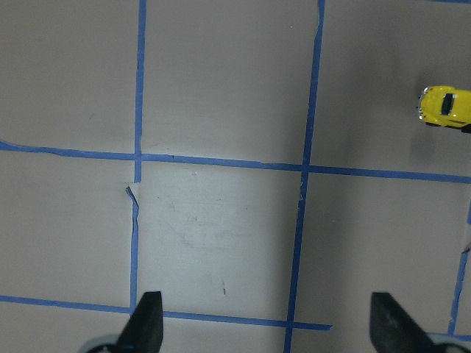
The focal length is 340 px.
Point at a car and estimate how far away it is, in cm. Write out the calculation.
Position in the image: (444, 106)
Opposite edges: (442, 125), (450, 86)
Size in the image = √((450 − 442)² + (125 − 86)²) = 40 px
Physical size ≈ 4.8 cm
Distance = focal length × physical size ÷ size in the image = 340 × 4.8 ÷ 40 = 40.8 cm
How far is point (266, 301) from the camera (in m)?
0.517
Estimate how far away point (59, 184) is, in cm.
50.6
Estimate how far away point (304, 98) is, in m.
0.474
